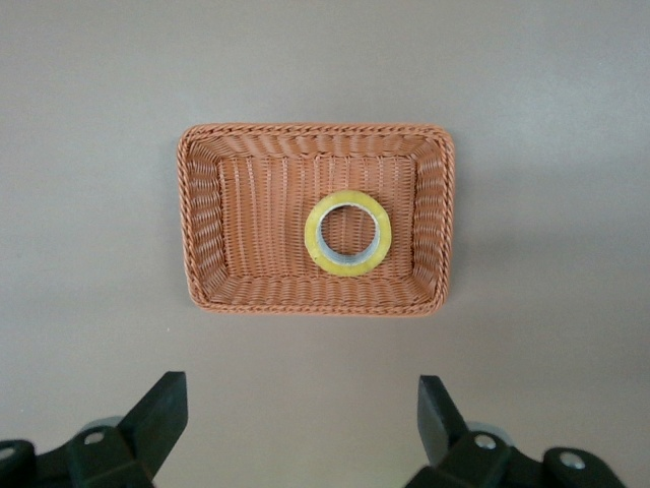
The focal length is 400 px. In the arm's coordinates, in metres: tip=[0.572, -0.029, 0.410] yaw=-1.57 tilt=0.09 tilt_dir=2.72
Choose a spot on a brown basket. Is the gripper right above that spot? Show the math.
Brown basket: pixel (251, 180)
Spot straight below the gripper: (331, 244)
Error right in the image ≈ -0.109 m
Error up in the image ≈ 0.092 m
Image right, in the arm's axes = (cos(yaw), sin(yaw)) = (cos(-1.57), sin(-1.57)) = (0.001, -1.000)
Image up, in the arm's axes = (-sin(yaw), cos(yaw)) = (1.000, 0.001)
Move = error right · image right + error up · image up = -0.109 · (0.001, -1.000) + 0.092 · (1.000, 0.001) = (0.092, 0.109) m
Target = tip + move = (0.572, -0.029) + (0.092, 0.109) = (0.664, 0.080) m
Length of the move = √(0.092² + 0.109²) = 0.143 m
Lined up (within 0.02 m)? 0.143 ≥ 0.02, so no
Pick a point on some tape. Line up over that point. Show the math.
Tape: pixel (341, 264)
Spot straight below the gripper: (331, 244)
Error right in the image ≈ 0.015 m
Error up in the image ≈ -0.019 m
Image right, in the arm's axes = (cos(yaw), sin(yaw)) = (cos(-1.57), sin(-1.57)) = (0.001, -1.000)
Image up, in the arm's axes = (-sin(yaw), cos(yaw)) = (1.000, 0.001)
Move = error right · image right + error up · image up = 0.015 · (0.001, -1.000) + (-0.019) · (1.000, 0.001) = (-0.019, -0.015) m
Target = tip + move = (0.572, -0.029) + (-0.019, -0.015) = (0.553, -0.044) m
Length of the move = √((-0.019)² + (-0.015)²) = 0.024 m
Lined up already (within 0.02 m)? 0.024 ≥ 0.02, so no
